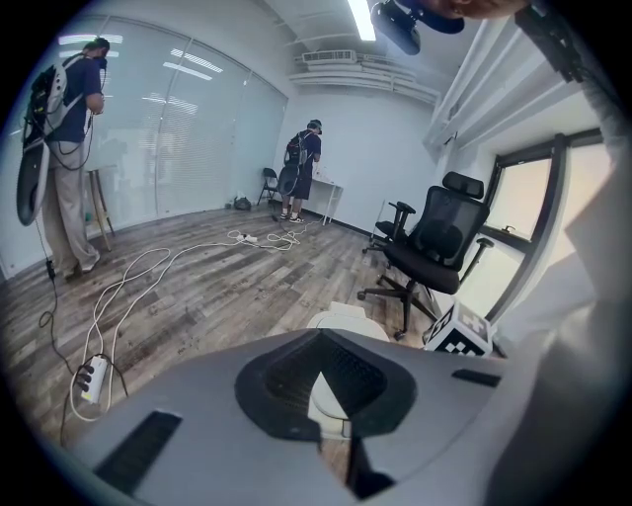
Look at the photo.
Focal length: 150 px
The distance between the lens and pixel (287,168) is 199 centimeters.
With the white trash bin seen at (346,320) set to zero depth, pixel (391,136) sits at 171 centimeters.
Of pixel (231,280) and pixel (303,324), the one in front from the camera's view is pixel (303,324).
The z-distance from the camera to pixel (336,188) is 280 centimeters.
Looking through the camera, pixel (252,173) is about 258 centimeters away.
